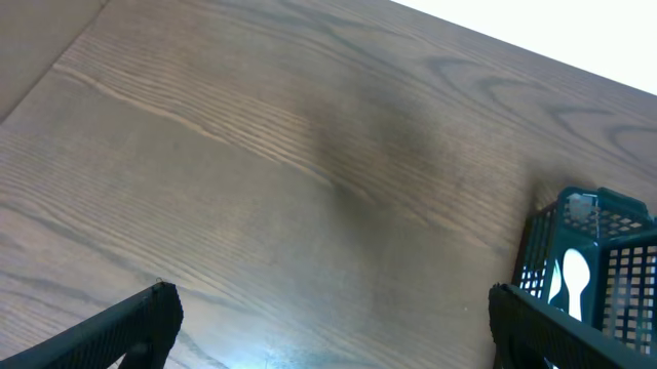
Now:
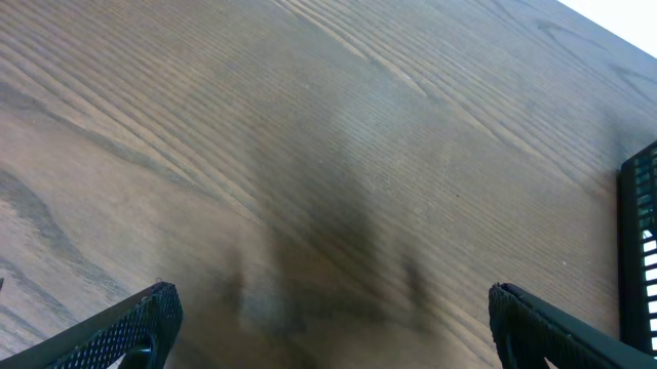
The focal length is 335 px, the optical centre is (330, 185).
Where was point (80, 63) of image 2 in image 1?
[177, 249]
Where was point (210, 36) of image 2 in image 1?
[235, 204]
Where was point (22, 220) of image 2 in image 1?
[182, 344]
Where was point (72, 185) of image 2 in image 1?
[195, 322]
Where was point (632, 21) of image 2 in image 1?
[573, 52]
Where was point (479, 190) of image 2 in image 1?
[410, 270]
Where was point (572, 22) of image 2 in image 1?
[516, 66]
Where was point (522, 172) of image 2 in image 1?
[443, 248]
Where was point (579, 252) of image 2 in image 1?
[478, 299]
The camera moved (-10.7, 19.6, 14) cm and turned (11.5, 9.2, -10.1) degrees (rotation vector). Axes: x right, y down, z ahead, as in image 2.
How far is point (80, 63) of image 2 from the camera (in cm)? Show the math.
Match in image 1: (177, 249)
Lens distortion: small
Without the rotation = (177, 249) rotated by (-11.5, -9.2, 10.1) degrees = (78, 294)
Shift in y = 294 − 63 = 231 px
Pixels from centre = 294 − 185 = 109 px
Depth = (focal length × move down − pixels from centre × move ahead) ÷ shift = (335 × 19.6 − 109 × 14) ÷ 231 = (6566 − 1526) ÷ 231 = 5040 ÷ 231 = 21.8 cm
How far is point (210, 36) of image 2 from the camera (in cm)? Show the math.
Match in image 1: (235, 204)
Lens distortion: small
Without the rotation = (235, 204) rotated by (-11.5, -9.2, 10.1) degrees = (162, 252)
Shift in y = 252 − 36 = 216 px
Pixels from centre = 252 − 185 = 67 px
Depth = (focal length × move down − pixels from centre × move ahead) ÷ shift = (335 × 19.6 − 67 × 14) ÷ 216 = (6566 − 938) ÷ 216 = 5628 ÷ 216 = 26.1 cm
